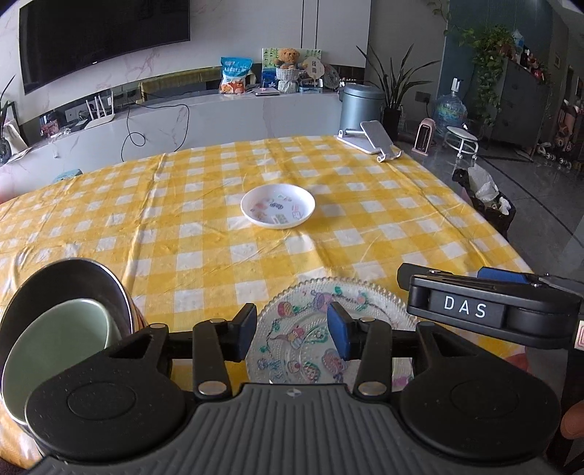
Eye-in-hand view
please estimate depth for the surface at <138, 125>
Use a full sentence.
The range from the camera to the surface at <138, 125> is 1242 mm.
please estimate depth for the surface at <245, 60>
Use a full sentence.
The range from the camera to the surface at <245, 60> is 1375 mm.
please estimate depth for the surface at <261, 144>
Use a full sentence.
The range from the camera to the surface at <261, 144> is 540 mm.
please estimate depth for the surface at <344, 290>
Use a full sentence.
The range from the camera to the surface at <344, 290> is 246 mm.
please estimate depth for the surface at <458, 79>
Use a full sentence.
The range from the camera to the surface at <458, 79> is 1617 mm.
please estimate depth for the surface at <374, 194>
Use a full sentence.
The range from the camera to the surface at <374, 194> is 407 mm.
